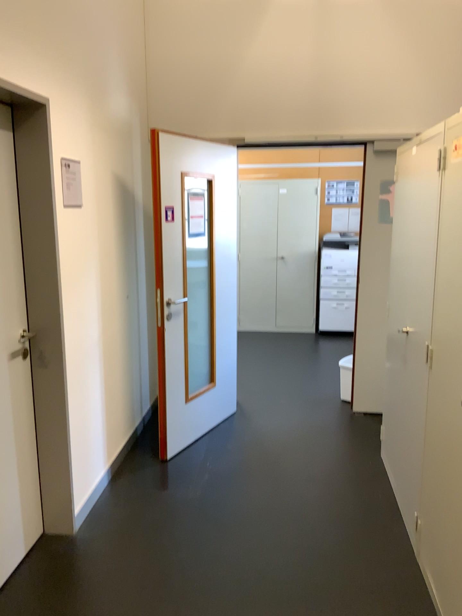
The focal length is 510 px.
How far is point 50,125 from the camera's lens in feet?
7.12

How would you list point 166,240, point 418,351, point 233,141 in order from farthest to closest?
point 233,141
point 166,240
point 418,351

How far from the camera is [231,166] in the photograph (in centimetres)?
352

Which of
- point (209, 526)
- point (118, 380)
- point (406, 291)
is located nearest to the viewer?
point (406, 291)

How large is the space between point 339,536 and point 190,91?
3.03 m

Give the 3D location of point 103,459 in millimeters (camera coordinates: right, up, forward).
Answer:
(-744, -931, 3008)

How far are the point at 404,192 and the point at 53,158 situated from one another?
5.42 feet

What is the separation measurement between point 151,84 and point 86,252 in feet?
5.58

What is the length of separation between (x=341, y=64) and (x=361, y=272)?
147 centimetres

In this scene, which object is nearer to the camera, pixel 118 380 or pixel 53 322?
pixel 53 322

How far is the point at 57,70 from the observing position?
2244 millimetres

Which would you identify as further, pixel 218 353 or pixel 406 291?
pixel 218 353

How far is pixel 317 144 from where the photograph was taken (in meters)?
3.63

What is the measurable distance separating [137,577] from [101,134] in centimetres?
220

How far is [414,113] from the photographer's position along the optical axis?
139 inches

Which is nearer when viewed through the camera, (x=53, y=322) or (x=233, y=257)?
(x=53, y=322)

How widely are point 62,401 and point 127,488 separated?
819mm

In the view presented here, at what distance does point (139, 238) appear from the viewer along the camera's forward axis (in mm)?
3424

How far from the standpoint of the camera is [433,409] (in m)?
2.07

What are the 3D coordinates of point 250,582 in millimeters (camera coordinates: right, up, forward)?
(86, -1198, 2180)

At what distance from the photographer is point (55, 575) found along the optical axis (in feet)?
7.22

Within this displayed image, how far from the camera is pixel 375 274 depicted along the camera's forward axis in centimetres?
374

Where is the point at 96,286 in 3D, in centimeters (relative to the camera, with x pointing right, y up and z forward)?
(-72, 8, 277)
